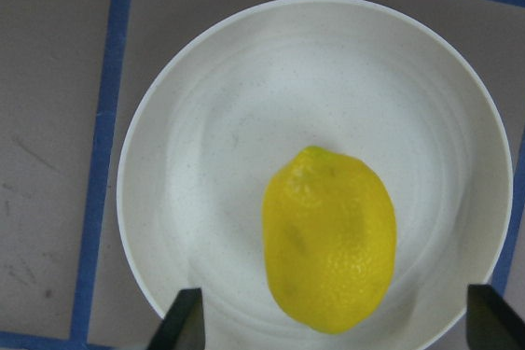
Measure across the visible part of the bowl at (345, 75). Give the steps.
True size ≈ 19.4 cm
Edges: (117, 180), (511, 180)
Size in pixels = 511 − 117 = 394 px
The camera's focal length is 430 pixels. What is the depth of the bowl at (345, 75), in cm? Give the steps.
Depth = focal length × true size ÷ size in pixels = 430 × 19.4 ÷ 394 = 21.2 cm
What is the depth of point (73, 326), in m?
0.241
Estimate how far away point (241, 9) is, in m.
0.225
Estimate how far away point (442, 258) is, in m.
0.243
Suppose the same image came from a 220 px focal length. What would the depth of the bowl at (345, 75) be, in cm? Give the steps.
Depth = focal length × true size ÷ size in pixels = 220 × 19.4 ÷ 394 = 10.8 cm
